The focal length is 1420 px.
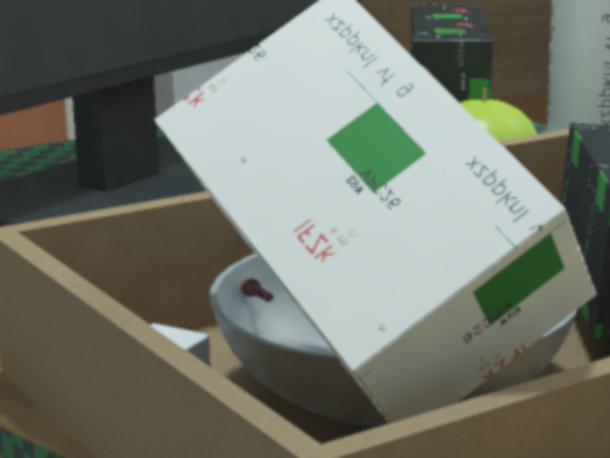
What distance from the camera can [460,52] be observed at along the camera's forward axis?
1.04 m

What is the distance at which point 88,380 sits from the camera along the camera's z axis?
0.63 meters

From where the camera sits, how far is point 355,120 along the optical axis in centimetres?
58.4

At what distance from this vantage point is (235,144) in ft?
1.97

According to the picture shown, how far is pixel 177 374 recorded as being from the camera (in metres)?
0.55

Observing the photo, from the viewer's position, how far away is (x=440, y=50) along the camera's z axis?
104.1 centimetres

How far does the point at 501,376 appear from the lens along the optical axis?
2.016 ft

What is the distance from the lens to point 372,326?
0.53 metres

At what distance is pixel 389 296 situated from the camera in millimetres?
531
